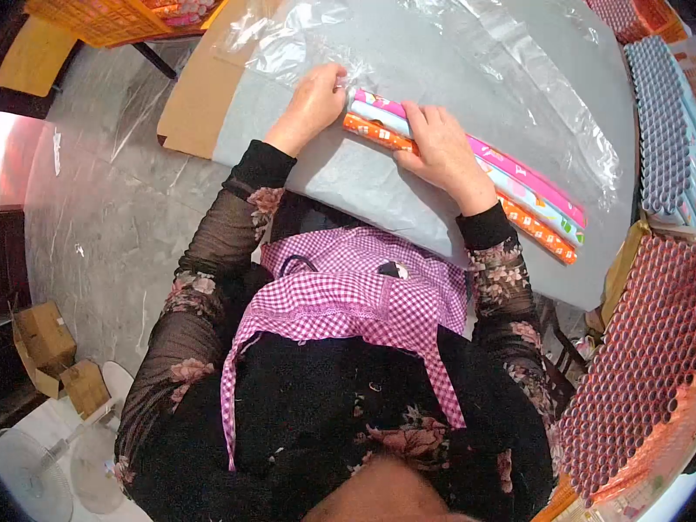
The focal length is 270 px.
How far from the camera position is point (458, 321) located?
1.383 feet

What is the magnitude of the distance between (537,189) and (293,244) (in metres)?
0.401

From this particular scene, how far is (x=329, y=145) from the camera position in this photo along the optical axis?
36.7 centimetres

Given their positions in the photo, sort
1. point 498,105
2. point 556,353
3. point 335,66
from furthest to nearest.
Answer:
point 556,353, point 498,105, point 335,66

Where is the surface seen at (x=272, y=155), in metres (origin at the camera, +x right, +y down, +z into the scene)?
(-0.094, -0.130, 0.305)

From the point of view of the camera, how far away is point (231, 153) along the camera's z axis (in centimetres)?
35.6

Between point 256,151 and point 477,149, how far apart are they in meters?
0.299

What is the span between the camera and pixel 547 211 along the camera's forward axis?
34.2 centimetres

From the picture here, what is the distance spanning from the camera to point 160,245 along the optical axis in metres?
0.850

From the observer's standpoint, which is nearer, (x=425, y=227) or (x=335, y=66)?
(x=335, y=66)

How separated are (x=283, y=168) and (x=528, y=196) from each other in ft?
1.189

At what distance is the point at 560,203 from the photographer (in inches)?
13.43

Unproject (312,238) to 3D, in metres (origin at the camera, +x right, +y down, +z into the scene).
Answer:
(-0.055, -0.034, 0.416)

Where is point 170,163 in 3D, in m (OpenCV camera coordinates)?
(-0.682, -0.373, 0.818)

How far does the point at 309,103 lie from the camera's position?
0.899ft

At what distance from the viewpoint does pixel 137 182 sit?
0.818 meters

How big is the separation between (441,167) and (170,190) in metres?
0.949

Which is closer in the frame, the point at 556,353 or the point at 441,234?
the point at 441,234

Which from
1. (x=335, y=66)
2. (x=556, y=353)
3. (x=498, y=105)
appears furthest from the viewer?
(x=556, y=353)

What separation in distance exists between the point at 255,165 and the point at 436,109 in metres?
0.244

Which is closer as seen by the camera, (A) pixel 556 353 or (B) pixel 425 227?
(B) pixel 425 227

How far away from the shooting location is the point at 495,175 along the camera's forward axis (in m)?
0.334

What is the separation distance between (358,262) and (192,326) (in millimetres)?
232
